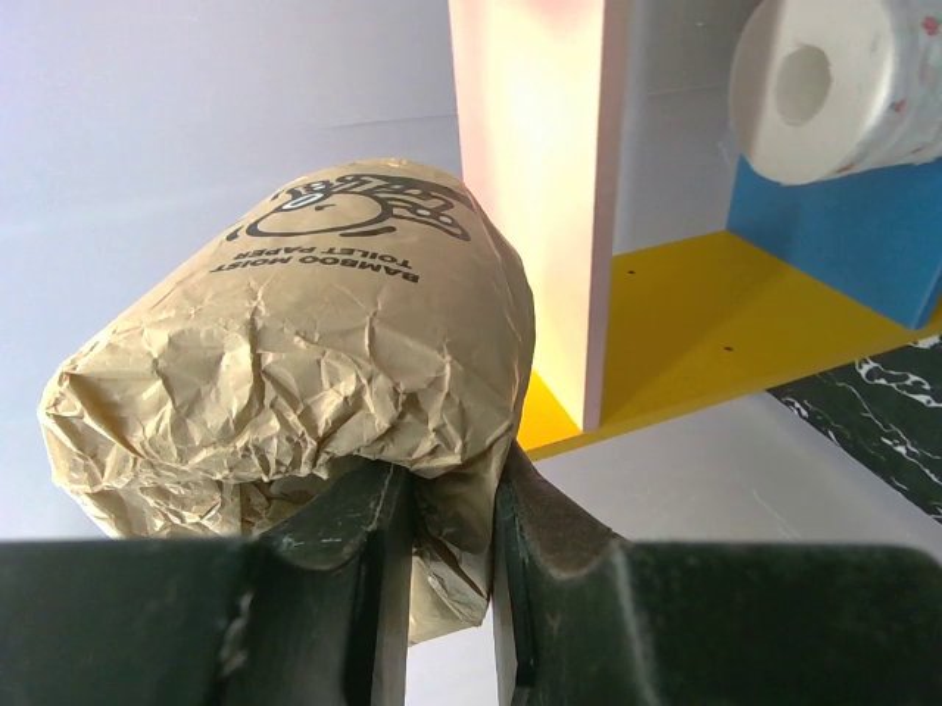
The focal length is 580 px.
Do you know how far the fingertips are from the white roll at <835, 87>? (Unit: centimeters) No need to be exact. Roughly 29 cm.
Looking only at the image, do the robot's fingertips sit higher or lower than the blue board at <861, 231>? The robot's fingertips are lower in the image.
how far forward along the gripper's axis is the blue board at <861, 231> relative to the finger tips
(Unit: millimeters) About 260 mm, forward only.
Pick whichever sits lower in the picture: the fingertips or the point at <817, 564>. In the picture, the point at <817, 564> appears lower than the fingertips.
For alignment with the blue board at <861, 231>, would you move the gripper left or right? My answer: right.
